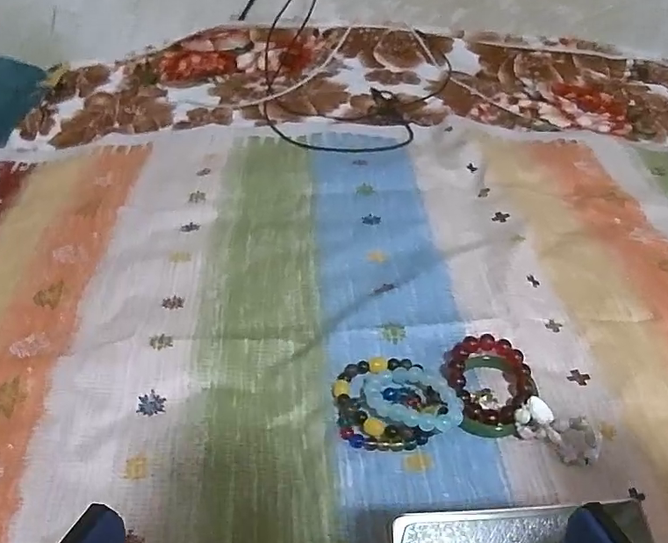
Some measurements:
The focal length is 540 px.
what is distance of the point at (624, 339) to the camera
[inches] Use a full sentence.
Measured from the camera, the point at (624, 339) is 16.6 inches away.
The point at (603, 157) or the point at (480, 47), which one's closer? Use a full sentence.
Depth-wise, of the point at (480, 47) and the point at (603, 157), the nearer is the point at (603, 157).
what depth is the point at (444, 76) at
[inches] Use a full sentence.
In this image, the depth of the point at (444, 76) is roughly 34.3 inches.
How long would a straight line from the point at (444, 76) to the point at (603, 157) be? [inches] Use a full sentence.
The straight-line distance between the point at (444, 76) and the point at (603, 157) is 11.8 inches.
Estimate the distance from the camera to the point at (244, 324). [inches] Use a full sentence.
The camera is separated from the point at (244, 324) by 17.3 inches.
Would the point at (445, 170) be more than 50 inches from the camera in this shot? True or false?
false
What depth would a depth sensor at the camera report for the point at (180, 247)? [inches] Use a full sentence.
The point at (180, 247) has a depth from the camera of 20.7 inches.
